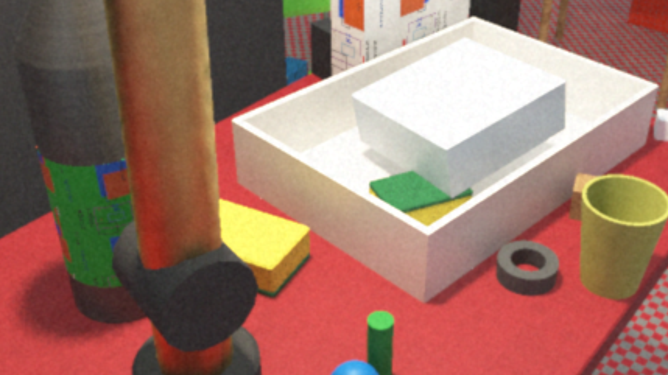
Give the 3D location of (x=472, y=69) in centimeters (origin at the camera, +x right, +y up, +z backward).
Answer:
(14.5, 12.4, -85.9)

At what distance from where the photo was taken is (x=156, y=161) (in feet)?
1.633

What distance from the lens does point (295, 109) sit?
879 mm

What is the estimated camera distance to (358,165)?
35.17 inches

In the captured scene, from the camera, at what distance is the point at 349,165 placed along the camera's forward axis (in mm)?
894

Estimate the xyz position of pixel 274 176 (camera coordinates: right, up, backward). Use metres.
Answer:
(-0.057, 0.011, -0.815)

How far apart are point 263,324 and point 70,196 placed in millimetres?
186

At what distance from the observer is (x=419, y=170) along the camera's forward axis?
0.812 metres

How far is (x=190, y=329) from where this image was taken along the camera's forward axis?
552 mm

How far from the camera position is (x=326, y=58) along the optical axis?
104.0 cm

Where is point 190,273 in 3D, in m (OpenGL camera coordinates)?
(-0.089, -0.054, -0.531)

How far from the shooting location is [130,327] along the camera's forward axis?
0.701 meters

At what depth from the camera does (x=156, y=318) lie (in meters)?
0.540
